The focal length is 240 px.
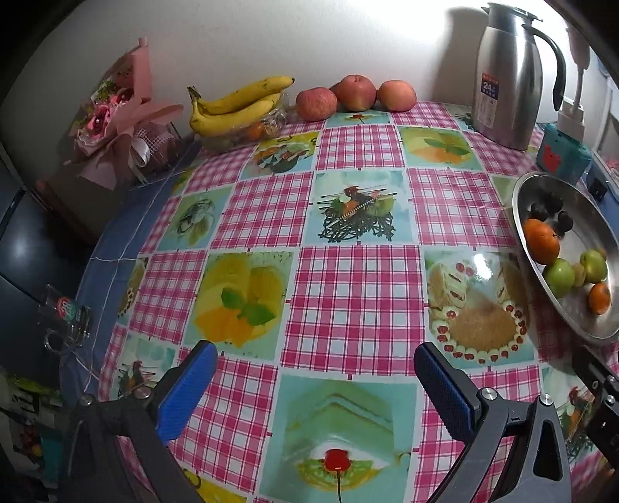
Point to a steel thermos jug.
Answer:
[510, 77]

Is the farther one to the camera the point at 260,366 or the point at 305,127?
the point at 305,127

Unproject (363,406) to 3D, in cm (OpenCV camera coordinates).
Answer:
(3.9, 10.7, 16.4)

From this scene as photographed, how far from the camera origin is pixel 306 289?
0.228 m

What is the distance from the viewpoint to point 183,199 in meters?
0.364

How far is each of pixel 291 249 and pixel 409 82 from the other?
43.4cm

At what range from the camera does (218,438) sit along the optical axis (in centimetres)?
16.5

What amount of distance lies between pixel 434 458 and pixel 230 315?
0.234 m

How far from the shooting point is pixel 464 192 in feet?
0.781

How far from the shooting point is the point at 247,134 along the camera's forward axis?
0.378m

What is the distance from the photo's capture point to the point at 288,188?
0.998 ft

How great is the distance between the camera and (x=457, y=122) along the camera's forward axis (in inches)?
12.30

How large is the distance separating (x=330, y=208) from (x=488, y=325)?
21.0 cm

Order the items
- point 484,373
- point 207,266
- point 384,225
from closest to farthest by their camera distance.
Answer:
1. point 484,373
2. point 384,225
3. point 207,266

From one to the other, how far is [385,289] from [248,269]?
147 mm

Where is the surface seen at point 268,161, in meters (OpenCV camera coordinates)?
(-0.071, -0.174, 0.341)

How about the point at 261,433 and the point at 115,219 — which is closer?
the point at 261,433

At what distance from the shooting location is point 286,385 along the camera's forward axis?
186mm
